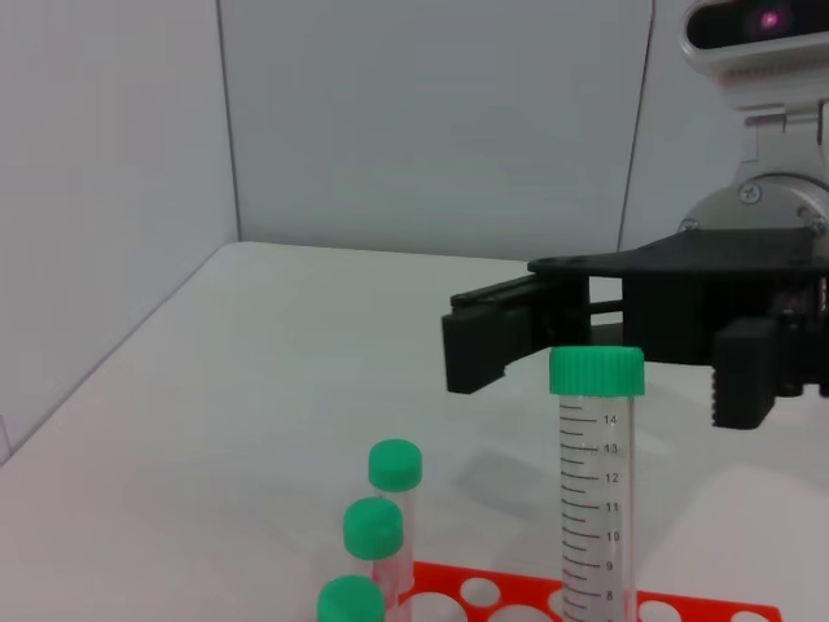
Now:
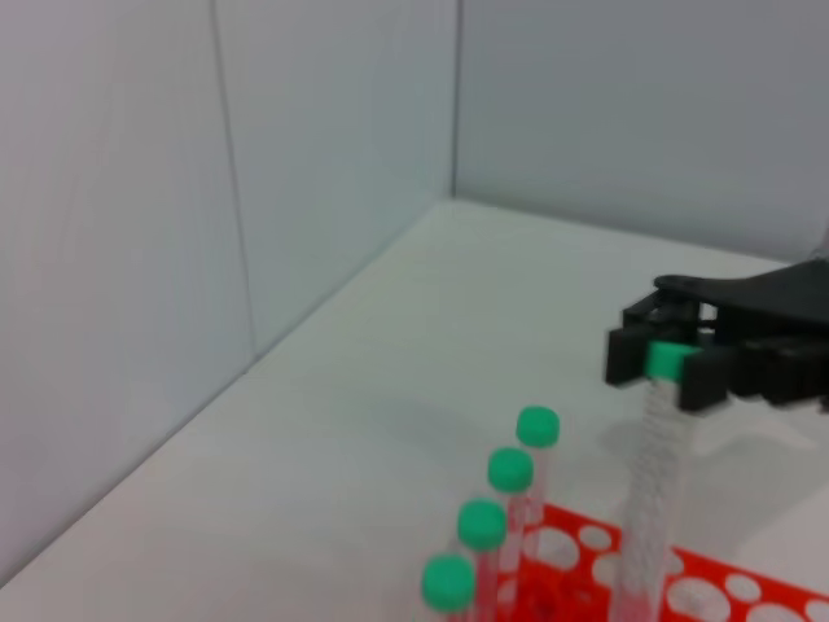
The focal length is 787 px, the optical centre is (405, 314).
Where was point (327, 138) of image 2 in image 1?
[75, 169]
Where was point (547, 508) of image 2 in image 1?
[417, 568]
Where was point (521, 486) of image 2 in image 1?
[393, 545]
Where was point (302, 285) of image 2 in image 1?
[64, 354]
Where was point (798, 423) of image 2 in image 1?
[645, 422]
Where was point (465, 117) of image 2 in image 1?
[242, 152]
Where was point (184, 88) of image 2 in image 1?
out of view
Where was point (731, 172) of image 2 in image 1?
[524, 185]
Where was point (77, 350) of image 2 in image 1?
out of view
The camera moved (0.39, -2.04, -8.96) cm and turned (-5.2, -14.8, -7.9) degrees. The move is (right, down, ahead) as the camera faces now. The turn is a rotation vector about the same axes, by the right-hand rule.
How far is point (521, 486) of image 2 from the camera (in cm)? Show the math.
Same point in image 1: (393, 545)
Lens distortion: small
Without the rotation = (393, 545) rotated by (5.2, 14.8, 7.9) degrees = (570, 484)
Parallax in x = 570 - 521 = 49 px
Pixels from centre = 570 - 405 = 165 px
Depth = (focal length × move right - pixels from centre × move ahead) / parallax = (787 × 0.39 - 165 × (-8.96)) / 49 = (306.93 - (-1478.4)) / 49 = 1785.33 / 49 = 36.4 cm
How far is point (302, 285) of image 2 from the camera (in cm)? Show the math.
Same point in image 1: (64, 354)
Lens distortion: small
Without the rotation = (64, 354) rotated by (5.2, 14.8, 7.9) degrees = (287, 252)
Parallax in y = 252 - 285 = -33 px
Pixels from centre = 252 - 314 = -62 px
Depth = (focal length × move down - pixels from centre × move ahead) / parallax = (787 × (-2.04) - (-62) × (-8.96)) / (-33) = (-1605.48 - 555.52) / (-33) = -2161 / (-33) = 65.5 cm
